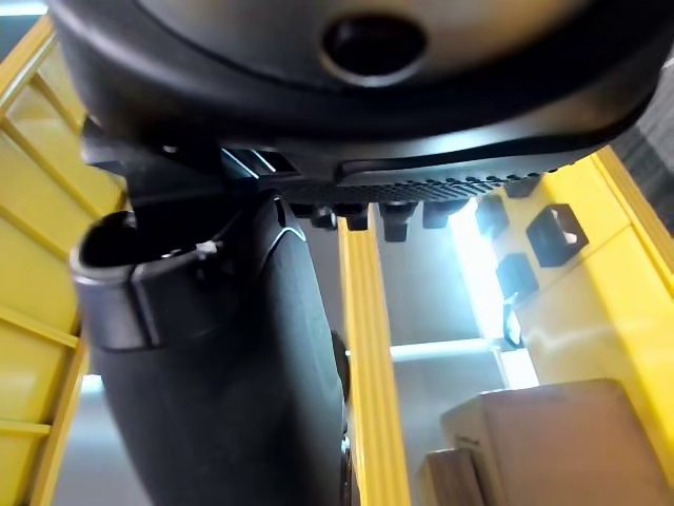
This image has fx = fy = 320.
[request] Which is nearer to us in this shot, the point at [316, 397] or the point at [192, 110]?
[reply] The point at [192, 110].
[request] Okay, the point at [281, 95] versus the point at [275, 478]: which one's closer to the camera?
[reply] The point at [281, 95].
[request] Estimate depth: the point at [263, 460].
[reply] 6.6 centimeters.
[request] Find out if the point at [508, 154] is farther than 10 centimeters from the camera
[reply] No.
